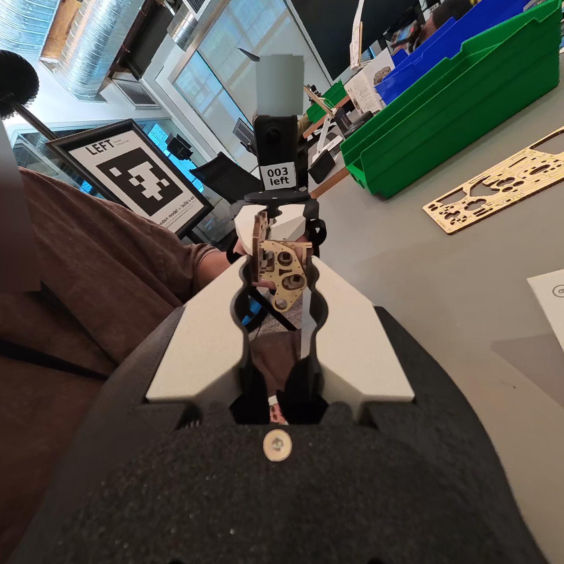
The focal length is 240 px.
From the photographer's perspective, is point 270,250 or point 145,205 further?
point 145,205

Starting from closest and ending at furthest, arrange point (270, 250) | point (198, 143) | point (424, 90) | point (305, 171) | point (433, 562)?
point (433, 562) < point (270, 250) < point (424, 90) < point (305, 171) < point (198, 143)

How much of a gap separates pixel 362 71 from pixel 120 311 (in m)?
1.089

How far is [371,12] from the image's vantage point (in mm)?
2582

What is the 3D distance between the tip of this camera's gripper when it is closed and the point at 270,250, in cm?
1.4

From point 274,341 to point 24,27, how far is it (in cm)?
351.4

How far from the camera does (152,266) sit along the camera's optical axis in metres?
0.401

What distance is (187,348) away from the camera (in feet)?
0.250

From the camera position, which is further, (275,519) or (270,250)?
(270,250)

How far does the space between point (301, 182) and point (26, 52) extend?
2.862m

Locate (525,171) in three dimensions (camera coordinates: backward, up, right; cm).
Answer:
(-26.8, 12.5, 27.6)

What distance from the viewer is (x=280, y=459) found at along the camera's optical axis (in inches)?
1.92

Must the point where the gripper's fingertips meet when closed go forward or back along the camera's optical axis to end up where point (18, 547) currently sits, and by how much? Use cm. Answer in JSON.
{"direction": "back", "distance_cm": 11.2}

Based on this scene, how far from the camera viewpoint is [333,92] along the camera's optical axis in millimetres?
1589

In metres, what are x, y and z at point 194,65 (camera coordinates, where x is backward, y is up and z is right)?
(-4.093, 3.747, -1.506)

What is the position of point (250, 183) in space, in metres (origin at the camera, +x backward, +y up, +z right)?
(-1.503, 0.624, -0.202)

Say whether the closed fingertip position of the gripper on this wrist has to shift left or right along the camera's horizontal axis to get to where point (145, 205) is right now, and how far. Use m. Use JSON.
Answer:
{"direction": "left", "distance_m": 0.350}

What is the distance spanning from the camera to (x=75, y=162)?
519 millimetres

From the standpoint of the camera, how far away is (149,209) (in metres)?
0.614

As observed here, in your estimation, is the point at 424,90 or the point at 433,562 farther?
the point at 424,90

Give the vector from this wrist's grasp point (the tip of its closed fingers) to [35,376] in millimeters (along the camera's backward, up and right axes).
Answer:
(-68, -103, -229)

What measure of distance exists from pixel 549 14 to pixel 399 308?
42.2 centimetres

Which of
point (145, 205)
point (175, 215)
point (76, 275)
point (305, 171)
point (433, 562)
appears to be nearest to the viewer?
point (433, 562)

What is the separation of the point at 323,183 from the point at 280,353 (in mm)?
591

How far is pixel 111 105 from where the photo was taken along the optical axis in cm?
321.3

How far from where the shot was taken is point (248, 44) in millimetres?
3855

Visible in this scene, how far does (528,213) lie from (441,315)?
0.137 m
